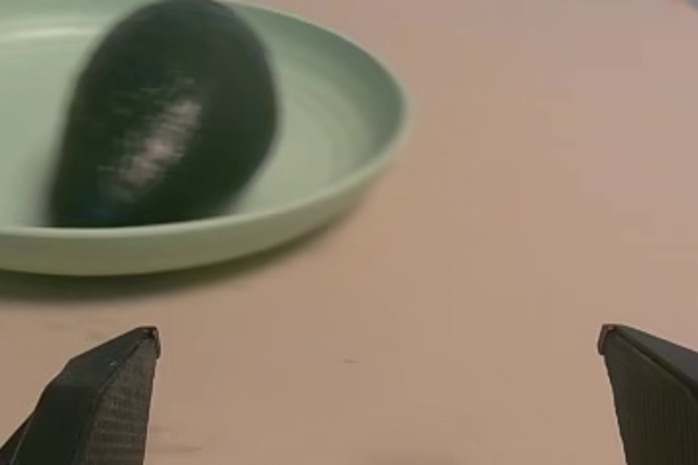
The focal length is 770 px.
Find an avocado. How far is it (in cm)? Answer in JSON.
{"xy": [165, 110], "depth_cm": 20.0}
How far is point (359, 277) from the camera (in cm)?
23.3
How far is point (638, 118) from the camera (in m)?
0.347
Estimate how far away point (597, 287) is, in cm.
24.4
